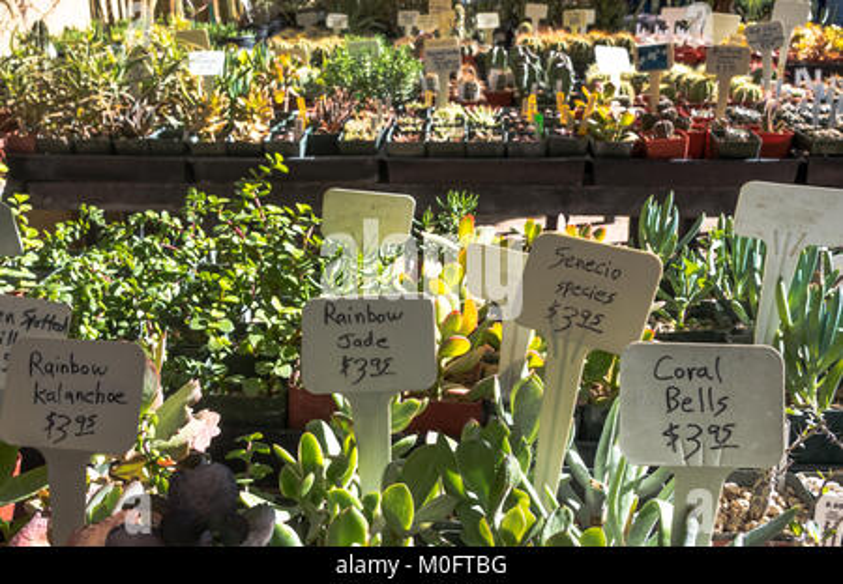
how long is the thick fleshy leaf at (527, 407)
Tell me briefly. I make the thick fleshy leaf at (527, 407) about 41 mm.
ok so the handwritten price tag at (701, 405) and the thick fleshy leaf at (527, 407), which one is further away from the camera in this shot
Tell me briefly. The thick fleshy leaf is the farther one.
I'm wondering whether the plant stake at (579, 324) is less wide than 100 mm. Yes
